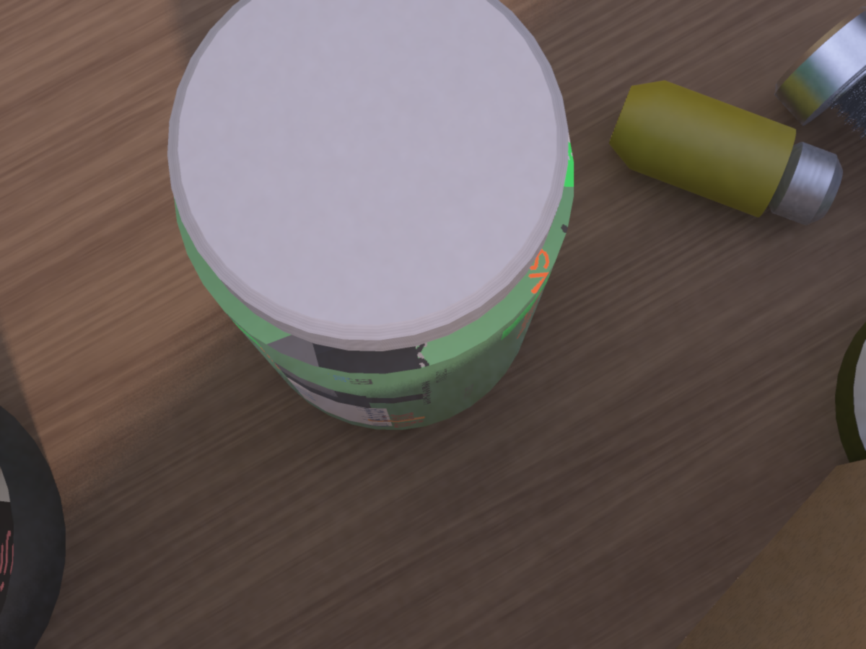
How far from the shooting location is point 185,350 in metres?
0.325

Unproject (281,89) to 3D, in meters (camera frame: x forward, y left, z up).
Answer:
(0.204, 0.023, 0.036)

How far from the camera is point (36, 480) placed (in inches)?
11.96

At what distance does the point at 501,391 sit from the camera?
323mm

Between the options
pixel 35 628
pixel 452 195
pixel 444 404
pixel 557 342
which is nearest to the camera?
pixel 452 195

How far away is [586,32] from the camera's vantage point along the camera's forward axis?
1.111ft

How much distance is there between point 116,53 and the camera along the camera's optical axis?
338 mm

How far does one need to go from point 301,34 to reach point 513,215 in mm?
44

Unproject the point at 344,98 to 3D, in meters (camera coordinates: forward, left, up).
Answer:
(0.204, 0.014, 0.035)

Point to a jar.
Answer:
(374,195)

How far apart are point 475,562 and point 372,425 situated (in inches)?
1.65

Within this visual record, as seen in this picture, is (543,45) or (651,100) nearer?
(651,100)

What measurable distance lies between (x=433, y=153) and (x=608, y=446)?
5.40 inches

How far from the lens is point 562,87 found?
0.336m

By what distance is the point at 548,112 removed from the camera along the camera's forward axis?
8.01 inches

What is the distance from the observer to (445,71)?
20.5 cm

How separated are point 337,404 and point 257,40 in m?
0.093

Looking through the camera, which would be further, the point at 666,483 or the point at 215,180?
the point at 666,483
